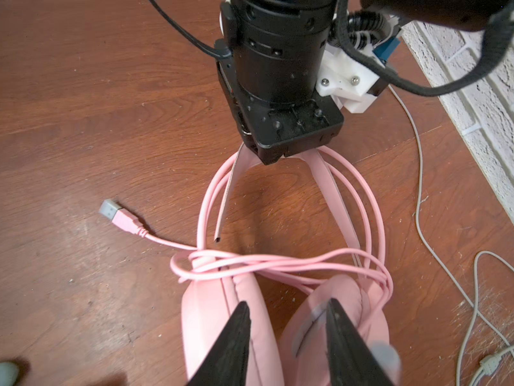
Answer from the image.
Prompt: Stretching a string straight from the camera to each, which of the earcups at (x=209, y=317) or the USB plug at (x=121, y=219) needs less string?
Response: the earcups

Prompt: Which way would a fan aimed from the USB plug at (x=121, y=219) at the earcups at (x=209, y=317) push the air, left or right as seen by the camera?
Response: right

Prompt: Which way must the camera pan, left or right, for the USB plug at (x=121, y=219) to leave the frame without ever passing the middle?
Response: right

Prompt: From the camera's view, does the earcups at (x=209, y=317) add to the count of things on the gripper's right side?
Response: no

